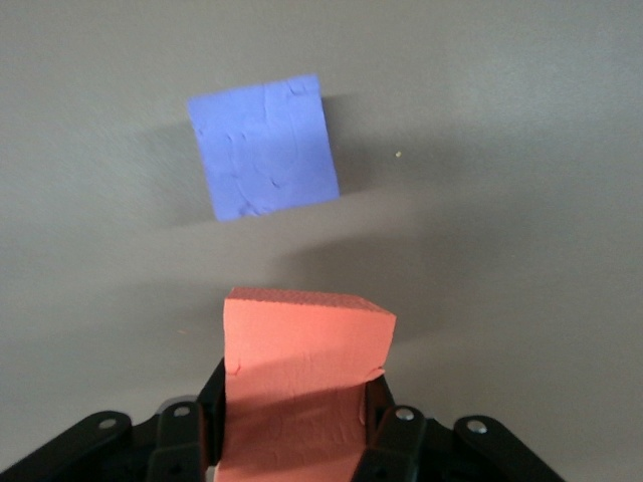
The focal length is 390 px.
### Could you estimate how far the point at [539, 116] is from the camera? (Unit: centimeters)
25.2 cm

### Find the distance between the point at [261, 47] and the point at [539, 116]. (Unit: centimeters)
18.1 cm

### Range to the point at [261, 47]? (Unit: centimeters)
22.8 cm

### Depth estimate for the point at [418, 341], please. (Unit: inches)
10.9 in

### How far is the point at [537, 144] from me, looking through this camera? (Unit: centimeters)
25.5 cm

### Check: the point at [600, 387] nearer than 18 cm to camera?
no

